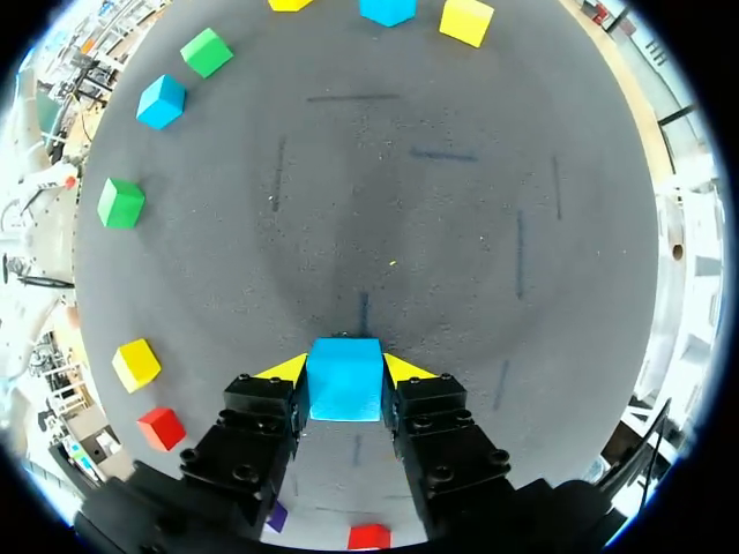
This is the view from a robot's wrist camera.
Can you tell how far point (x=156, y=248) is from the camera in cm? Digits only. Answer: 13.1
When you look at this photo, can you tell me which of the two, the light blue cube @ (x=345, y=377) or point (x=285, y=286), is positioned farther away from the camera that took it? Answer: point (x=285, y=286)
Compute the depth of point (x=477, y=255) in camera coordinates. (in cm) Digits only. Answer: 10.7
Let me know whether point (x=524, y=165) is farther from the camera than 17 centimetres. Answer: No.
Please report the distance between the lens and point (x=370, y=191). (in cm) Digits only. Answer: 11.2
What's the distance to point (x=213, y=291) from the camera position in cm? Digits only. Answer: 12.5
